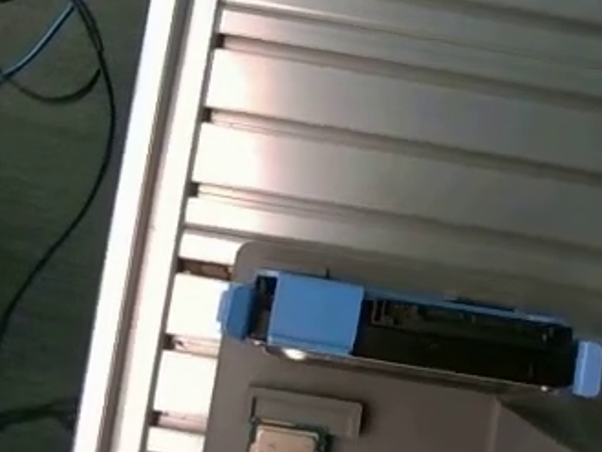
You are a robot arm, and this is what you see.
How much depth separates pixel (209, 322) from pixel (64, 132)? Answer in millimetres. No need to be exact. 866 millimetres
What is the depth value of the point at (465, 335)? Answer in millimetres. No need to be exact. 217 millimetres
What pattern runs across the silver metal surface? It has long parallel grooves running across it.
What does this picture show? A grey moulded tray holding a blue and black component and a small square chip-like part sits on a grooved silver metal surface, with dark cables on the left.
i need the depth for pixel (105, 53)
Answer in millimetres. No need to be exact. 1248 millimetres
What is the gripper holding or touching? No gripper can be seen in the photo, so nothing is seen being held or touched.
